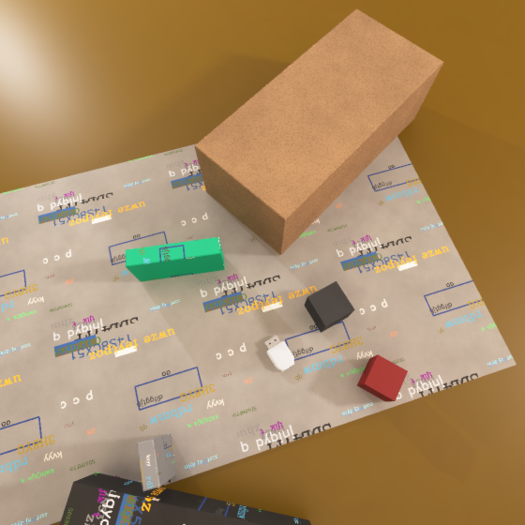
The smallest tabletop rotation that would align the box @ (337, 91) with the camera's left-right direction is 47 degrees.
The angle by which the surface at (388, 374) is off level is 0 degrees.
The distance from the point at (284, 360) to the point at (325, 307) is 6.5 cm.
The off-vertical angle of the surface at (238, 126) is 90 degrees.
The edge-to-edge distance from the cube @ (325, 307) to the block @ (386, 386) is 4.5 cm.
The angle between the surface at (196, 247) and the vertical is 90 degrees.
